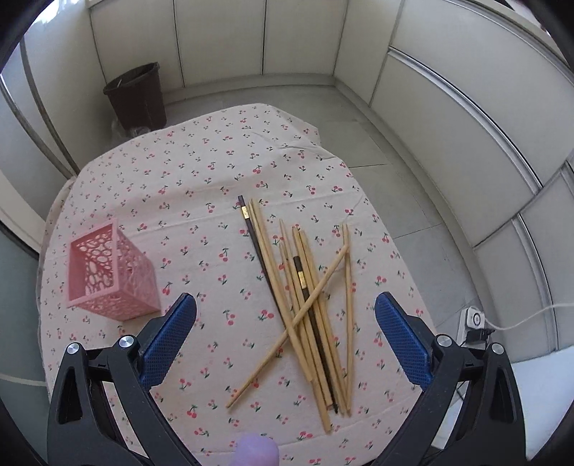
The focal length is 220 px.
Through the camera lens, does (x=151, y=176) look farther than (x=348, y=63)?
No

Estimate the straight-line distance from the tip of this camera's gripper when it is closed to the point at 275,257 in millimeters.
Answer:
142

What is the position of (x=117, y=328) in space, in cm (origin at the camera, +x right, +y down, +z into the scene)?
(-21.6, 12.0, 20.2)

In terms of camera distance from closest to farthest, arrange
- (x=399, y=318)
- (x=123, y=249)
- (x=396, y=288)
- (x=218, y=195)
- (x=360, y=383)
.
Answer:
(x=399, y=318), (x=123, y=249), (x=360, y=383), (x=396, y=288), (x=218, y=195)

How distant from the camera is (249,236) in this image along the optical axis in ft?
0.926

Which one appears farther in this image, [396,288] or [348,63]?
[348,63]

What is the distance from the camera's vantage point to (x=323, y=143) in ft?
2.588

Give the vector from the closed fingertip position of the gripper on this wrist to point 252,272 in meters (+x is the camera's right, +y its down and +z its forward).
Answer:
(-0.041, 0.011, 0.128)

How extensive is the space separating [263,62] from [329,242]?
104.6 cm

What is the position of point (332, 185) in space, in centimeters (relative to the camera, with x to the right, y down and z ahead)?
(7.1, -7.6, 33.7)

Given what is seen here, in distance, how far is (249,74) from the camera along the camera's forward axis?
2.930 ft

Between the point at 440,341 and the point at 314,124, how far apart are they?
94.0cm

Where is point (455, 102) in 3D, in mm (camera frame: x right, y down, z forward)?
(498, -391, 422)

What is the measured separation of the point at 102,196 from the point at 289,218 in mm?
335

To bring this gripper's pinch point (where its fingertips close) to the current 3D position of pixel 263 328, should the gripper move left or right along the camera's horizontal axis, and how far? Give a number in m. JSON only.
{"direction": "left", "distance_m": 0.026}

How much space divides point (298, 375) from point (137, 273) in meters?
0.203

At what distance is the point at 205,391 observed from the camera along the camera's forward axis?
185mm

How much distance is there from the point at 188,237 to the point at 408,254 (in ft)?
1.910

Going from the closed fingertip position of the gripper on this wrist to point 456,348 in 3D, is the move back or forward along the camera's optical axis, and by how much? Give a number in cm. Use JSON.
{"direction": "back", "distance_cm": 7.5}

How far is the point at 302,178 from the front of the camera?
0.338 meters

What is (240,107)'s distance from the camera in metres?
0.422

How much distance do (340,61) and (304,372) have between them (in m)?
1.279

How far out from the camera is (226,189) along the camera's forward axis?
1.017 ft

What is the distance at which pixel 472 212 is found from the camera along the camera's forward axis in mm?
491

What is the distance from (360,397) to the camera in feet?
0.629

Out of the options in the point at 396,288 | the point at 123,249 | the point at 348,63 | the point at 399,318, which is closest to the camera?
the point at 399,318

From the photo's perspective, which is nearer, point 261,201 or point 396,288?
point 396,288
